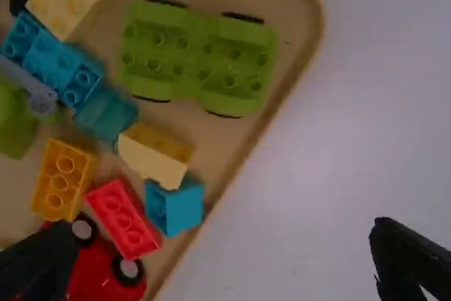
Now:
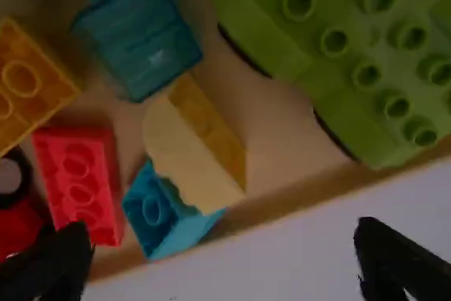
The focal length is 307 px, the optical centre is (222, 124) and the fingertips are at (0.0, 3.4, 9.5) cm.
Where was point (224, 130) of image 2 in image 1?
[173, 142]
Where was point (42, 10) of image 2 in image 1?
[63, 128]
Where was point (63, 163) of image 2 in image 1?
[106, 205]
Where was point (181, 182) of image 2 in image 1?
[157, 177]
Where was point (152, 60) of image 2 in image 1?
[116, 124]
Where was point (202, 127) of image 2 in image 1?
[153, 143]
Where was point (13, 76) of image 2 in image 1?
[62, 165]
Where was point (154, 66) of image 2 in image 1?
[120, 127]
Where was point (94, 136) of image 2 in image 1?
[114, 181]
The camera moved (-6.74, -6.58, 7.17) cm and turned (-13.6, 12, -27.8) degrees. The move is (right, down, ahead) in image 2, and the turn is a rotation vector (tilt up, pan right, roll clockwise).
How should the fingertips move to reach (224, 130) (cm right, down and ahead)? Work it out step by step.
Same point in image 1: (173, 142)
Lens distortion: small
Corrected for the turn = (173, 142) rotated by (13.6, -12, 27.8) degrees = (119, 26)
Shift in x = 119 - 224 = -105 px
Pixels from centre = 119 - 222 = -103 px
Depth = (focal length * move right - pixels from centre * move ahead) / shift = (307 * (-6.74) - (-103) * 7.17) / (-105) = (-2069.18 - (-738.51)) / (-105) = -1330.67 / (-105) = 12.7 cm
Right of the camera = (x - centre x) * depth / focal length = (224 - 222) * 12.7 / 307 = 0.1 cm
Down from the camera = (y - centre y) * depth / focal length = (130 - 124) * 12.7 / 307 = 0.2 cm
Offset = (right, down, depth) - fingertips = (0.1, 0.2, 12.7) - (0.0, 3.4, 9.5) = (0.1, -3.2, 3.2) cm
Between the fingers? no
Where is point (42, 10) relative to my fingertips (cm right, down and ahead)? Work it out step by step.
Same point in image 1: (63, 128)
Lens distortion: small
Corrected for the turn = (63, 128) rotated by (13.6, -12, 27.8) degrees = (-1, -58)
Shift in y = -58 - 10 = -68 px
Pixels from centre = -58 - 124 = -182 px
Depth = (focal length * move down - pixels from centre * move ahead) / shift = (307 * (-6.58) - (-182) * 7.17) / (-68) = (-2020.06 - (-1304.94)) / (-68) = -715.12 / (-68) = 10.5 cm
Right of the camera = (x - centre x) * depth / focal length = (42 - 222) * 10.5 / 307 = -6.2 cm
Down from the camera = (y - centre y) * depth / focal length = (10 - 124) * 10.5 / 307 = -3.9 cm
Offset = (right, down, depth) - fingertips = (-6.2, -3.9, 10.5) - (0.0, 3.4, 9.5) = (-6.2, -7.3, 1.0) cm
Between the fingers? no
